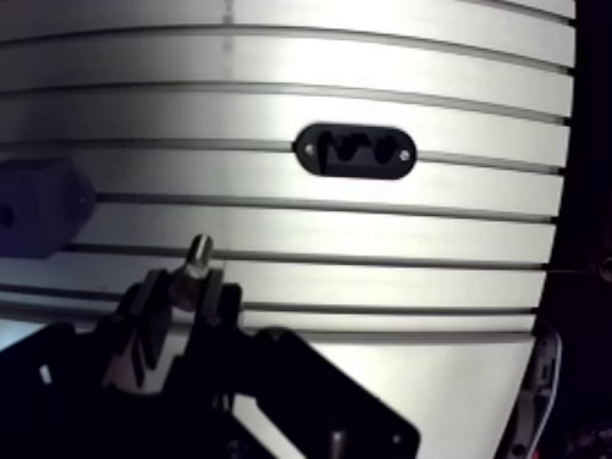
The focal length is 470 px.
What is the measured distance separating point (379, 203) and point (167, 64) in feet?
0.729

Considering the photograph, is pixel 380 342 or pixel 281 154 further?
pixel 380 342

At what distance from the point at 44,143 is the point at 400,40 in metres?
0.336

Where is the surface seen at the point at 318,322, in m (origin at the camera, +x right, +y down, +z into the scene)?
(0.012, 0.090, 0.444)

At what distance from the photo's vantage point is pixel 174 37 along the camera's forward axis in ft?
1.189

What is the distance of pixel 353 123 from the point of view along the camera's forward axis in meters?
0.393

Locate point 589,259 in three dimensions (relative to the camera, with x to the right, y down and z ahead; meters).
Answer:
(1.026, 0.100, 1.462)

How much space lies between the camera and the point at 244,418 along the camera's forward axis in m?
0.451

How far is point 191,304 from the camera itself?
0.562 ft

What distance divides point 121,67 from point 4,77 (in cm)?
12.5

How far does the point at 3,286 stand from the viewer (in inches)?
16.64

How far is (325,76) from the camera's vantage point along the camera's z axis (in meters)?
0.379

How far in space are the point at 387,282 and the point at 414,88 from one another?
18.0cm

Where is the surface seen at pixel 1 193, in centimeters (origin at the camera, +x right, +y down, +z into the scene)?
(-24.6, -3.1, 32.2)

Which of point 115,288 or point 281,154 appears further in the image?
point 115,288

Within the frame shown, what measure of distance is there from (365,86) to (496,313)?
265 mm

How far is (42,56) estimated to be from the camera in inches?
14.04

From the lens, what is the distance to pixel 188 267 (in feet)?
0.578

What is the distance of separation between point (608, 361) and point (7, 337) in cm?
208.3

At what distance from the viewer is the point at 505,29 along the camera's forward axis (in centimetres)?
37.3

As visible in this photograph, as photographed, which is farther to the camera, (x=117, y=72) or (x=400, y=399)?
(x=400, y=399)
